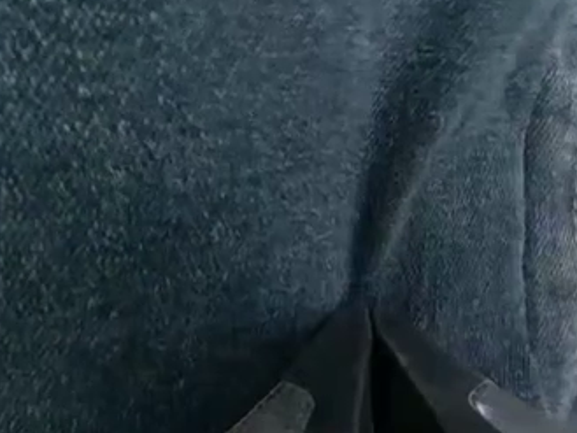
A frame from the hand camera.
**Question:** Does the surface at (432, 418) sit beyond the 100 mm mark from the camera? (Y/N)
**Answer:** N

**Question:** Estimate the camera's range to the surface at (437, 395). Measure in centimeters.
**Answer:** 6.9 cm

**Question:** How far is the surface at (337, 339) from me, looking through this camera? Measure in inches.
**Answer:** 3.5 in

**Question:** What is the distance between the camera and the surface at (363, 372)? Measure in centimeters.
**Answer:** 7.7 cm

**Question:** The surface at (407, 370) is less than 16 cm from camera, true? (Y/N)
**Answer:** Y

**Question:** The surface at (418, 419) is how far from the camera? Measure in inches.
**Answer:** 2.8 in

